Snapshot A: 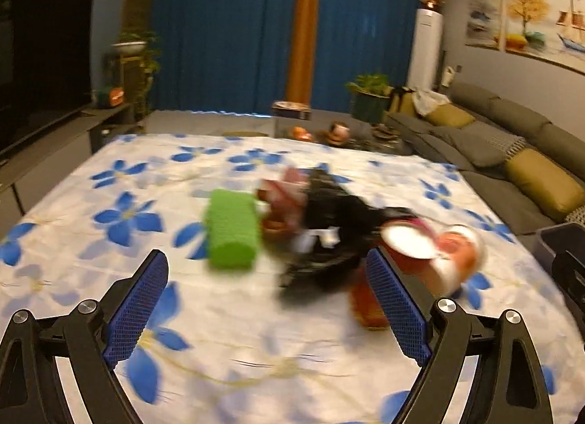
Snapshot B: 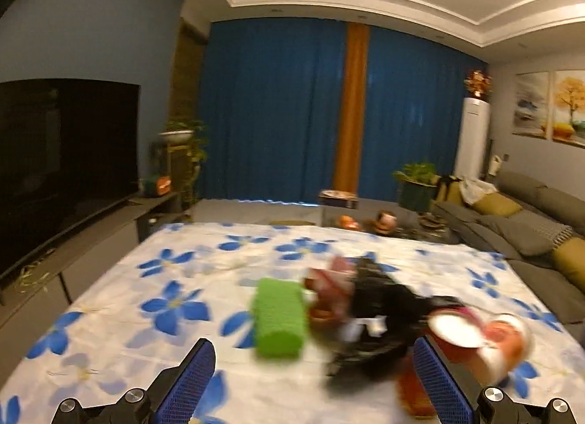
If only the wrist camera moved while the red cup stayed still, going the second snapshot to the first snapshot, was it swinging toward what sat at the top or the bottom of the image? The bottom
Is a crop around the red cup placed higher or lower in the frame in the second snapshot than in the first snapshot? Lower
